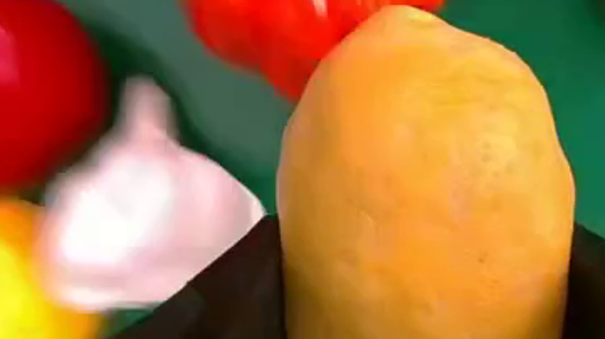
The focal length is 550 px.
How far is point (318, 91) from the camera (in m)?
0.089
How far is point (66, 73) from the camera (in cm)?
17.3
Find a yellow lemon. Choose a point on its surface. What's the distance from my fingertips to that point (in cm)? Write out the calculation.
Where the fingertips would meet: at (429, 241), depth ≈ 10.9 cm
Yellow lemon: at (422, 213), depth ≈ 7.6 cm
Ahead = object depth - fingertip depth = 7.6 - 10.9 = -3.3 cm
Right of the fingertips ≈ -0.4 cm
Down from the fingertips ≈ -0.9 cm
Distance = √(ahead² + right² + down²) = √((-3.3)² + (-0.4)² + (-0.9)²) = 3.4 cm
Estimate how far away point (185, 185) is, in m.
0.162
